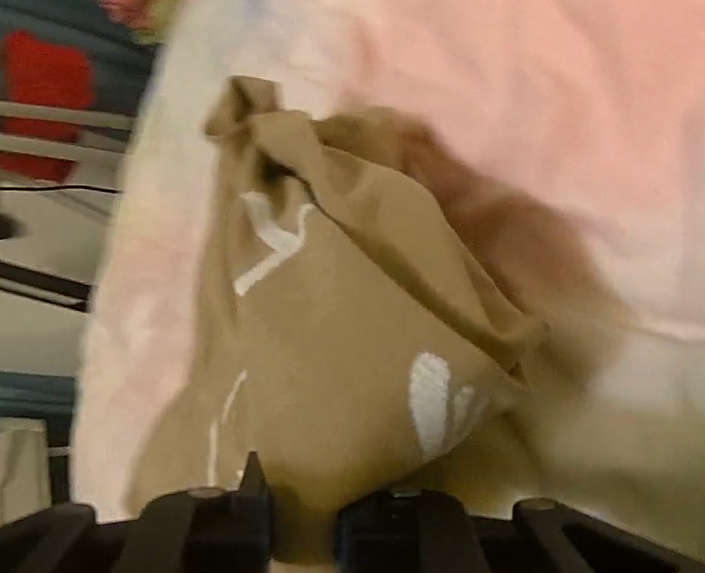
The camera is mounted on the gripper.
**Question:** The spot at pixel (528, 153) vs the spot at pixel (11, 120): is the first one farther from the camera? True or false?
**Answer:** false

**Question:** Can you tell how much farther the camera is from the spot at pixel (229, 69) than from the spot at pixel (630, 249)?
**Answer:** 0.259 meters

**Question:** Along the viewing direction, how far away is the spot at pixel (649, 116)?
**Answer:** 0.167 meters

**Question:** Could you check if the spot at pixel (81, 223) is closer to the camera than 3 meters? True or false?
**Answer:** true

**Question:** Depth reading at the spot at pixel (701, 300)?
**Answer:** 0.151 meters

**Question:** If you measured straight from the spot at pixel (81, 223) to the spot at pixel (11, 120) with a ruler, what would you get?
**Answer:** 0.639 meters

